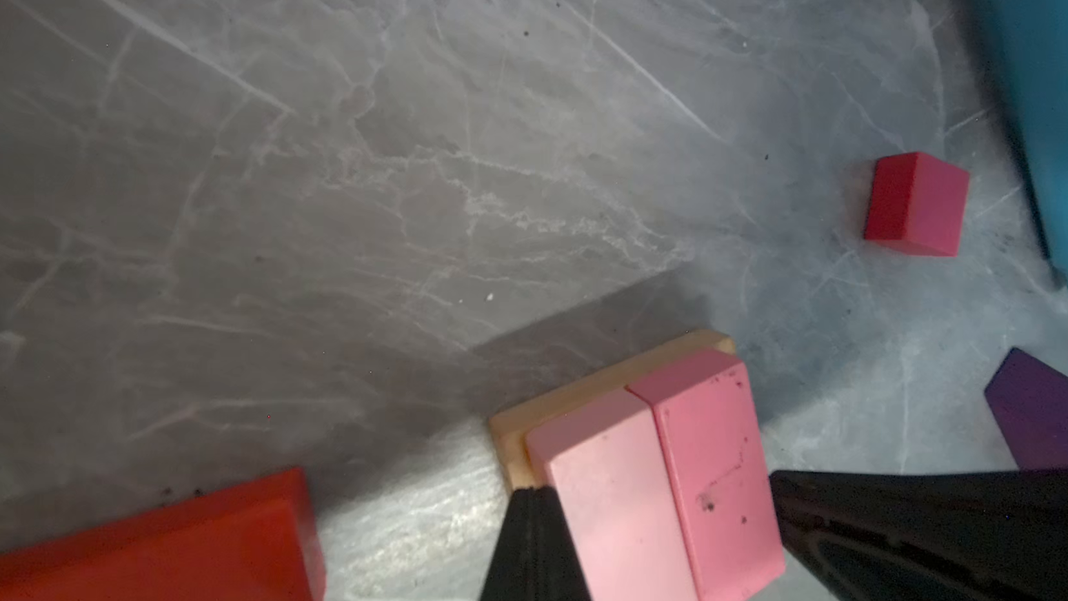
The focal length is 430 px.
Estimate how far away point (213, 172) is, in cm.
9.9
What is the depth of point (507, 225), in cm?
12.1
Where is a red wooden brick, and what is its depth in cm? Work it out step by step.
Position in the image: (918, 201)
Edges: (871, 196), (963, 211)
Size in pixels = sqrt((963 - 871)^2 + (211 - 196)^2) = 93 px
Actual size ≈ 3.3 cm
Distance = focal length * actual size / size in pixels = 430 * 3.3 / 93 = 15.3 cm
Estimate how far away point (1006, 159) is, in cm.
19.5
